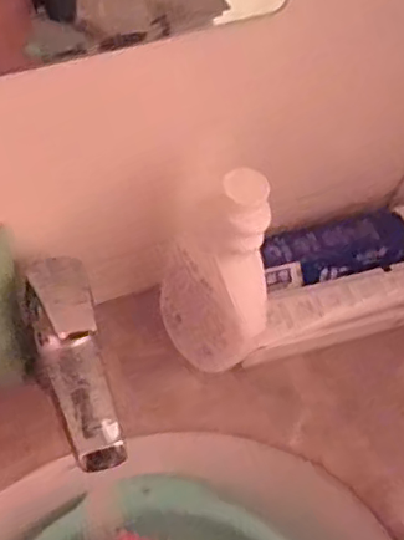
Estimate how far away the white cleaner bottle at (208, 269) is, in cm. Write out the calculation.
Opposite edges: (225, 174), (217, 373)
True size ~ 15.1 cm
Size in pixels = sqrt((225 - 217)**2 + (373 - 174)**2) = 199 px
Focal length ~ 700 px
Depth = focal length * true size / size in pixels = 700 * 15.1 / 199 = 53.1 cm
